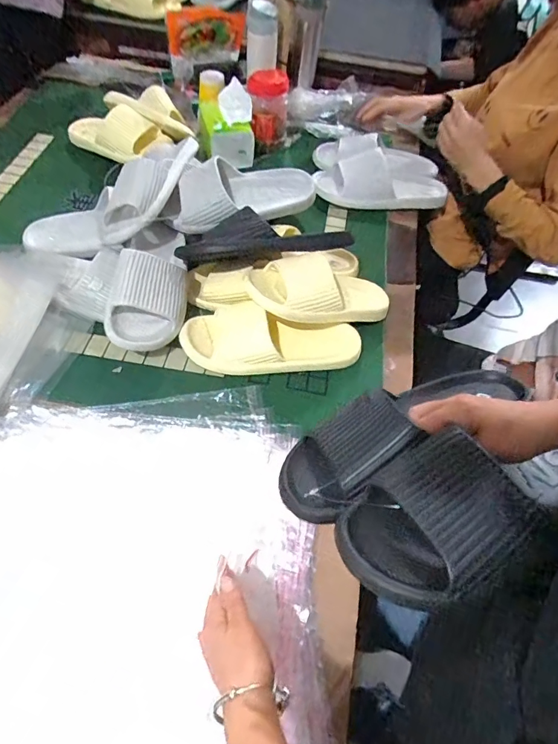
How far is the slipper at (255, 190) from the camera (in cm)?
70.7
